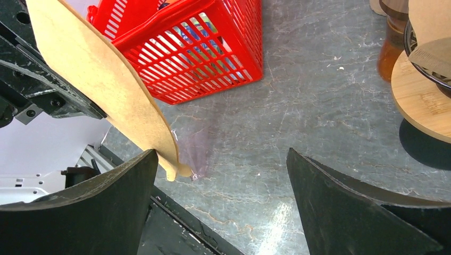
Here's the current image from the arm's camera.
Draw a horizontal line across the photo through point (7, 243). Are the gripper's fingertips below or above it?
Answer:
above
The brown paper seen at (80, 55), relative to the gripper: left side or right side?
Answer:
left
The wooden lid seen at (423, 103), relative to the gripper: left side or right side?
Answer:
right
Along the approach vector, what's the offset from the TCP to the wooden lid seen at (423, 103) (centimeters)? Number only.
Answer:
5.4
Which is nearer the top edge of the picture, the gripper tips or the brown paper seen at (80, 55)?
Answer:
the brown paper seen at (80, 55)
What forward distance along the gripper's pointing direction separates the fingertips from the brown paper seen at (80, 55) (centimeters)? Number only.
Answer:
1.2
